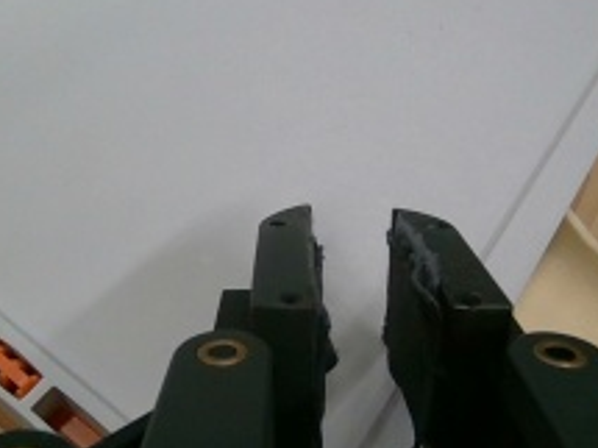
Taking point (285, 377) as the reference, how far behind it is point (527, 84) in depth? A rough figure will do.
about 0.08 m

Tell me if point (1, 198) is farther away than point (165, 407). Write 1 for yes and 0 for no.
1

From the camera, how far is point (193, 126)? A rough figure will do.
about 0.13 m

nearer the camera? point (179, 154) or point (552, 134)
point (179, 154)

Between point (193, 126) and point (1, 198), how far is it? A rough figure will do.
about 0.04 m

